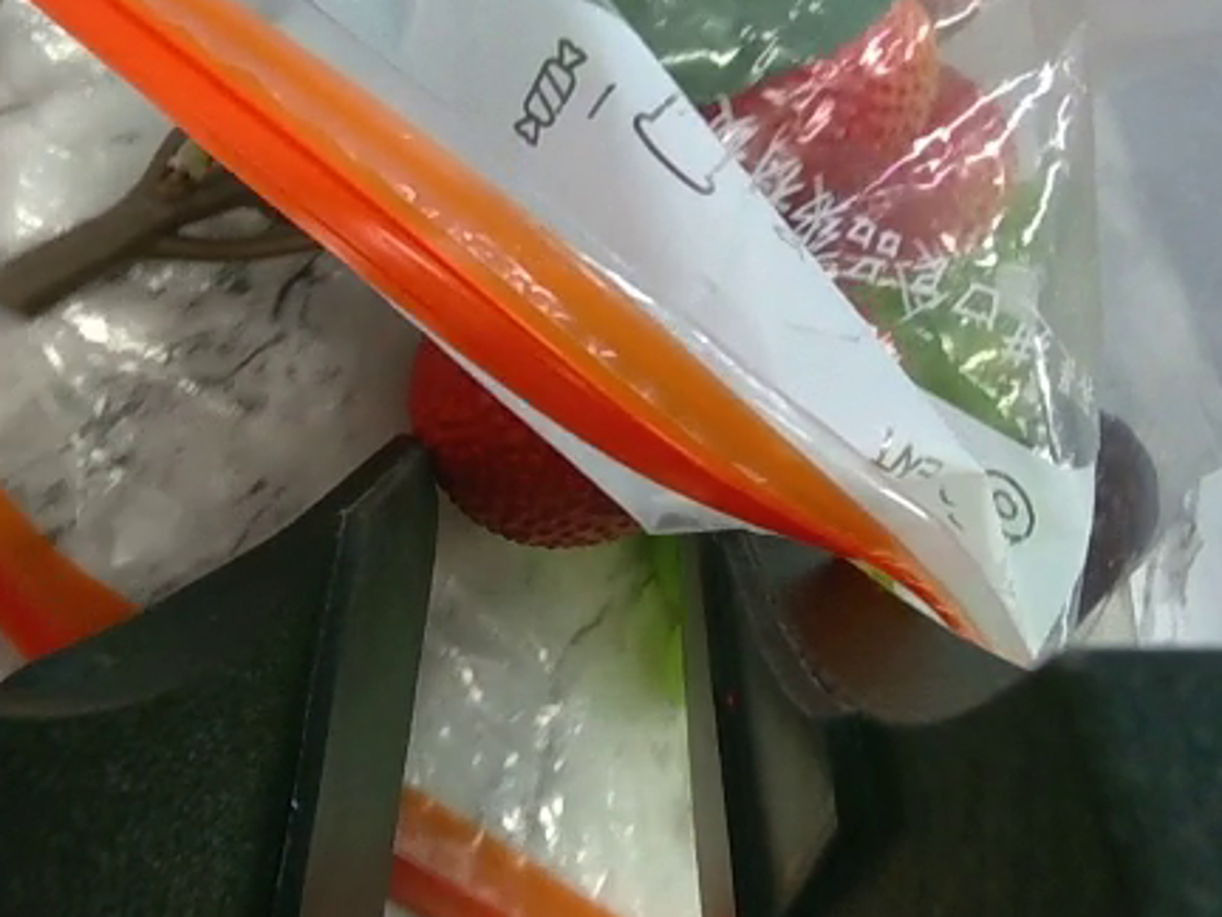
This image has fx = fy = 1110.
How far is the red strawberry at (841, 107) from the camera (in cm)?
13.1
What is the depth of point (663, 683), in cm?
18.7
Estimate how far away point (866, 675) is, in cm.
7.2
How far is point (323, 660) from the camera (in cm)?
8.2
